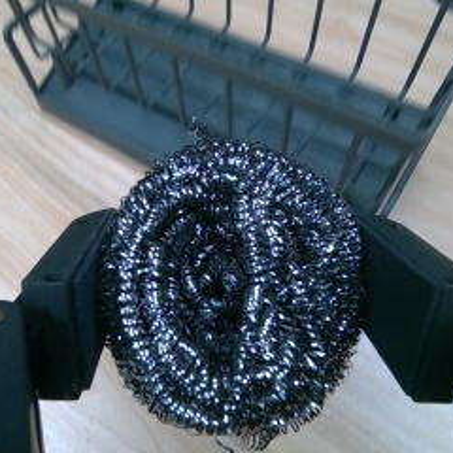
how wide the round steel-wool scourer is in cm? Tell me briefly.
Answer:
About 5.5 centimetres, judging by the image.
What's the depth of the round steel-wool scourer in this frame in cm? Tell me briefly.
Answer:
Close to 8.4 centimetres.
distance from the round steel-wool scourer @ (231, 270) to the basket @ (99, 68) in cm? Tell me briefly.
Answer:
Roughly 21.7 centimetres.
